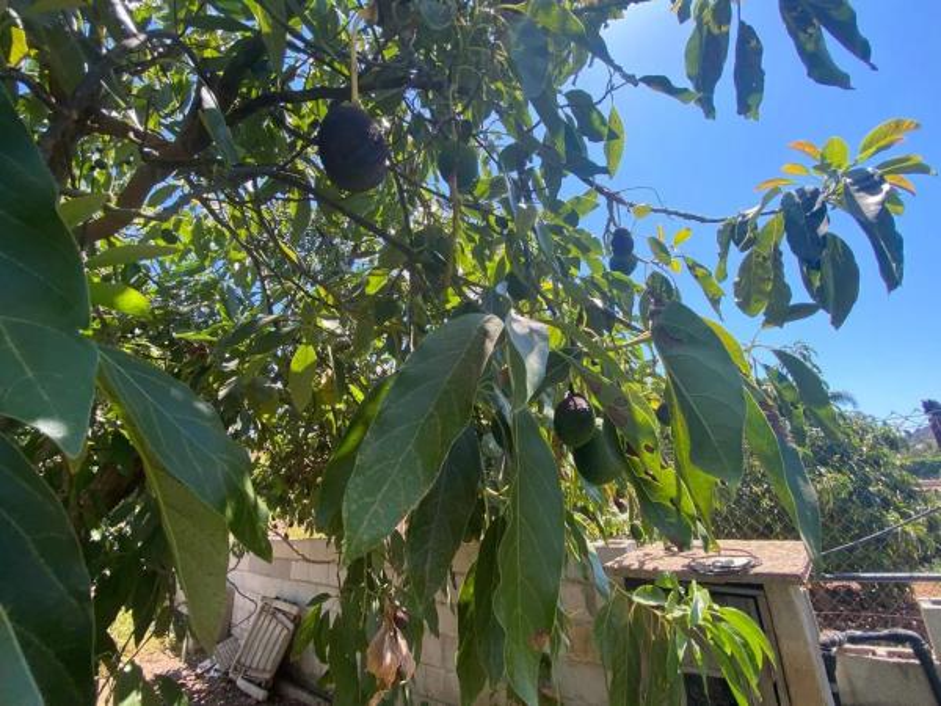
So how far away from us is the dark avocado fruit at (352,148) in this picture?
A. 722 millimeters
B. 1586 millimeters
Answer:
A
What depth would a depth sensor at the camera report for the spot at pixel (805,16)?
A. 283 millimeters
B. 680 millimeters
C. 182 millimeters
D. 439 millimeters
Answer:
B
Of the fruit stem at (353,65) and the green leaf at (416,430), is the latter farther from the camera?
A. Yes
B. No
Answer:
B
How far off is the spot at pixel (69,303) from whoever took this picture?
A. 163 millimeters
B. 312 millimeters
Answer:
B
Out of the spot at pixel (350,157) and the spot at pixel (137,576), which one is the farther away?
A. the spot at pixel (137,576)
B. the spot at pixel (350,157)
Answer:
A
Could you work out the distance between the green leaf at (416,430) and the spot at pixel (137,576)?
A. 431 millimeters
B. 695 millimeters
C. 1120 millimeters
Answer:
B
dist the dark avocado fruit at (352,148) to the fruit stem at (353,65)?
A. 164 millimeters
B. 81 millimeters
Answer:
B
